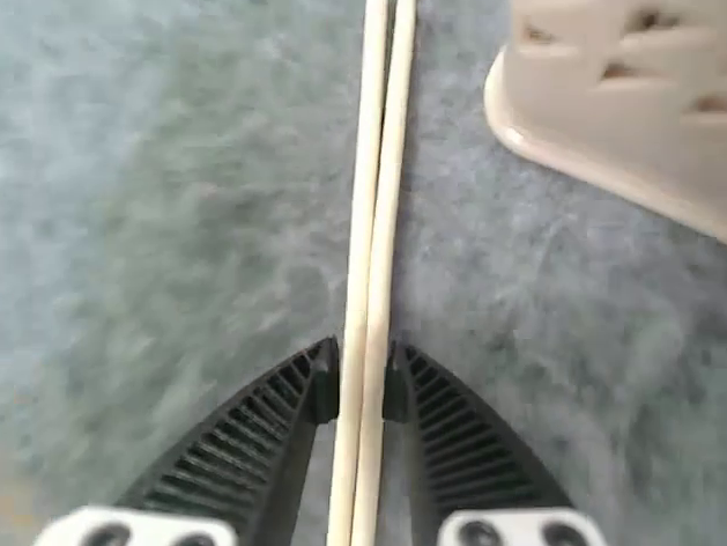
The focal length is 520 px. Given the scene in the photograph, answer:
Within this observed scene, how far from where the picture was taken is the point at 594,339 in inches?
5.13

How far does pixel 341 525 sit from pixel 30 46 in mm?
179

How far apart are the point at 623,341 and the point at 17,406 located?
0.558ft

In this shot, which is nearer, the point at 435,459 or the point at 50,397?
the point at 435,459

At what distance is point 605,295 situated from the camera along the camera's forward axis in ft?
0.431

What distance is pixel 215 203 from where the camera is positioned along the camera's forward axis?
155 mm

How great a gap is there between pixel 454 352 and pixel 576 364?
0.099ft

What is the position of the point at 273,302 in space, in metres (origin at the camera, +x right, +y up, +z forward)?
(-0.025, -0.008, 0.147)

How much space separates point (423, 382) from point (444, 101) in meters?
0.080

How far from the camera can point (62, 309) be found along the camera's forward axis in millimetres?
158

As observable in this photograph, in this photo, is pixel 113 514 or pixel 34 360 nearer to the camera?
pixel 113 514

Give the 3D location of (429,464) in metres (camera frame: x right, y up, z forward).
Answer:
(0.012, -0.034, 0.091)

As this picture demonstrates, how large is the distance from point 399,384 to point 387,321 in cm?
2.6

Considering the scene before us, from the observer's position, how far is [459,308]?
138 mm

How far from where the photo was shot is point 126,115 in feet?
0.539

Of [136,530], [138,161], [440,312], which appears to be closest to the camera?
[136,530]

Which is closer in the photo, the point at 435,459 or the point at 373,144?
the point at 435,459

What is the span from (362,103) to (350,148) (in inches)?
0.52

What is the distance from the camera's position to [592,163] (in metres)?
0.136

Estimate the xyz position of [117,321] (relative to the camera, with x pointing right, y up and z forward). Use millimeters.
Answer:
(-72, -14, 154)

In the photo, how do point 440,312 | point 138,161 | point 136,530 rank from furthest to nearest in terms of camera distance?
1. point 138,161
2. point 440,312
3. point 136,530

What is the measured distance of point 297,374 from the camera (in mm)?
116

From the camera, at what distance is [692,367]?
0.125 metres
